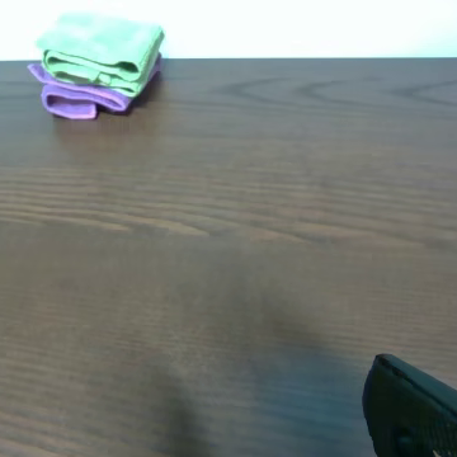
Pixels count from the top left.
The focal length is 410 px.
Q1. Left or right of the gripper: the purple cloth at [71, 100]?
(a) left
(b) right
A1. a

Q2. What is the forward (approach-axis) distance from the jaw tips to the purple cloth?
(a) 19.0 centimeters
(b) 90.0 centimeters
(c) 41.3 centimeters
(d) 196.0 centimeters
A2. c

